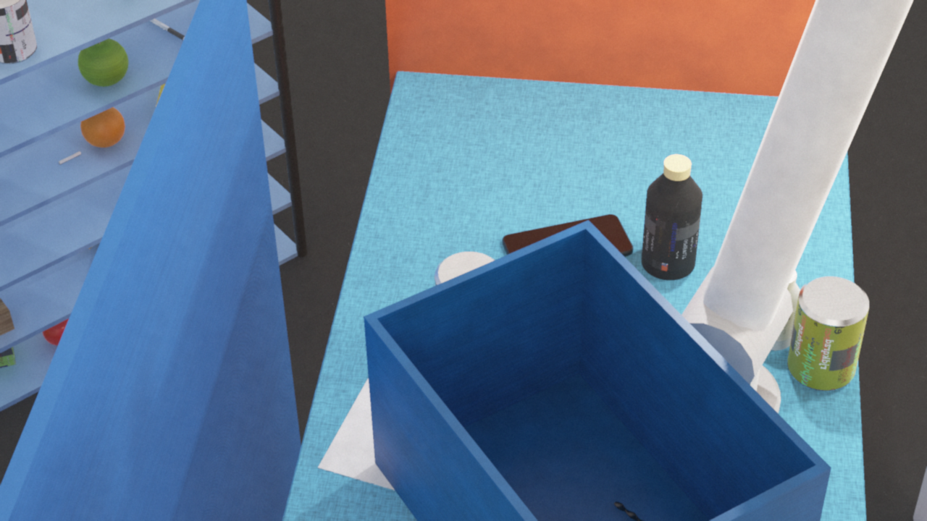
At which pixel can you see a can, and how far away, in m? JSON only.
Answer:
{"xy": [827, 333], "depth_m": 1.798}

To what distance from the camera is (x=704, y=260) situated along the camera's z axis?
2016 mm

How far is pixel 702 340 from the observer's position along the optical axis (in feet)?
5.306

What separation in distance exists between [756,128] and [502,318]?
23.59 inches

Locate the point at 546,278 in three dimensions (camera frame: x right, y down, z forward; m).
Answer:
(0.085, 0.019, 1.747)

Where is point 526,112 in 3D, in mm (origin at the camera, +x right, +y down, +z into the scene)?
(82, -192, 2220)

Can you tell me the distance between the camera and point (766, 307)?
5.496 feet

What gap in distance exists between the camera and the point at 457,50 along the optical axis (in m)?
2.251

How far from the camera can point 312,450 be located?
5.950ft

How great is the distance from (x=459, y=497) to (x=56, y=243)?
151.7 cm

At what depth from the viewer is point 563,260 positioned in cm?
174.4

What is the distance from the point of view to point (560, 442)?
1811 mm

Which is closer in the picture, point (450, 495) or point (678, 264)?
point (450, 495)

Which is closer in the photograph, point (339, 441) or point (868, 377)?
point (339, 441)

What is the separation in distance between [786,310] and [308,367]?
1466mm

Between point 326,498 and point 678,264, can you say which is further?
point 678,264

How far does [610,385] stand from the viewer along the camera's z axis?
5.970ft

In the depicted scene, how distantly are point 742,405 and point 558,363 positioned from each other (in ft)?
1.014
